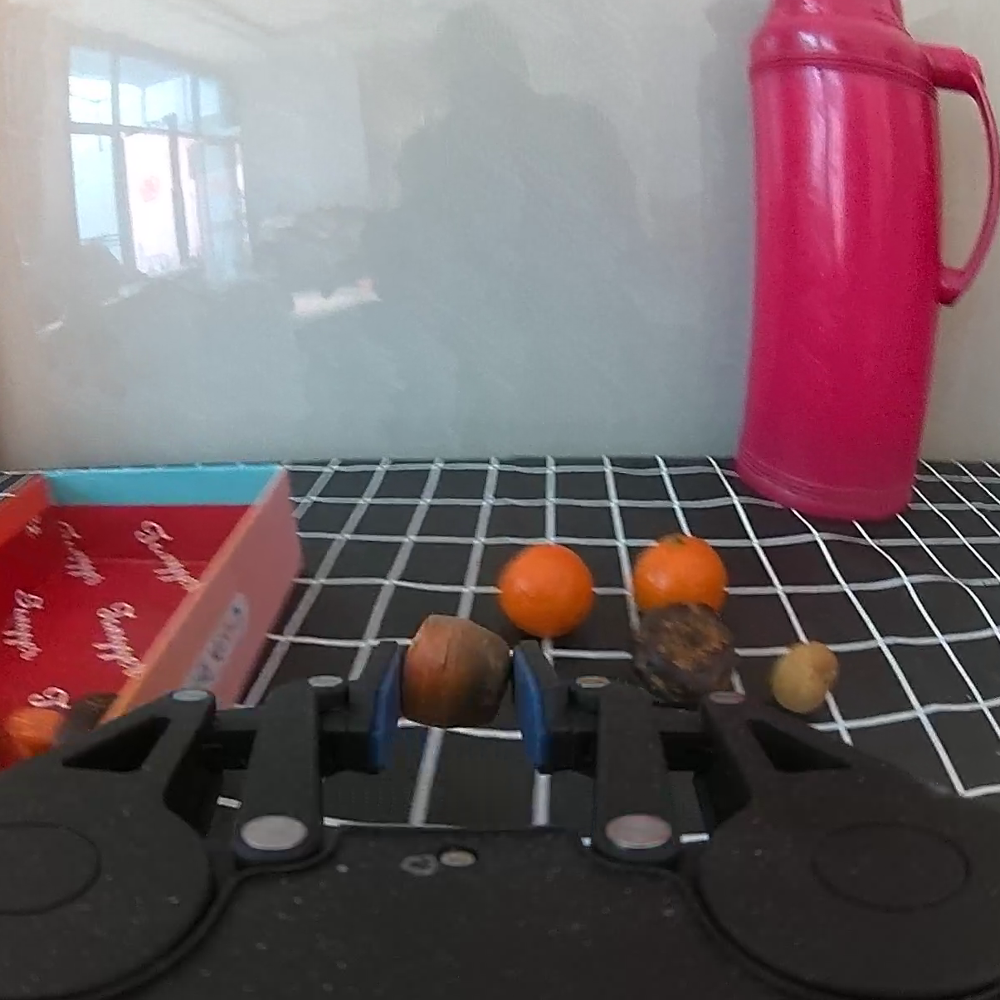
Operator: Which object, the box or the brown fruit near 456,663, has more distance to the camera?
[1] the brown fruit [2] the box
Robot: [2] the box
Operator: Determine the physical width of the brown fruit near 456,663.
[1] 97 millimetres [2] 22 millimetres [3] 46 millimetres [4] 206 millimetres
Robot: [2] 22 millimetres
